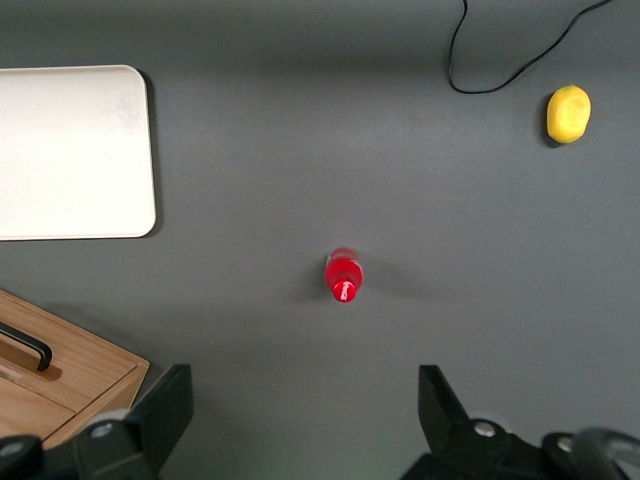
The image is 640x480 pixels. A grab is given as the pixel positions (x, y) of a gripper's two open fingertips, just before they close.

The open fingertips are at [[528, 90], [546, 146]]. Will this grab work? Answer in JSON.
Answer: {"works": false, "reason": "slips"}

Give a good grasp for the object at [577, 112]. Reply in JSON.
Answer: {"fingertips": [[555, 87], [568, 145]]}

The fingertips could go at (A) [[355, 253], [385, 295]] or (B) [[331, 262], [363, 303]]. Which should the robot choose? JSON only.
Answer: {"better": "B", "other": "misses"}

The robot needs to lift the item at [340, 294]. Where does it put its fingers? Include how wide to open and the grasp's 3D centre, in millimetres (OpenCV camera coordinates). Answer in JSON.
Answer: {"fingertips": [[322, 269], [369, 298]], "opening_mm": 69, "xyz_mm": [26, 53, 472]}

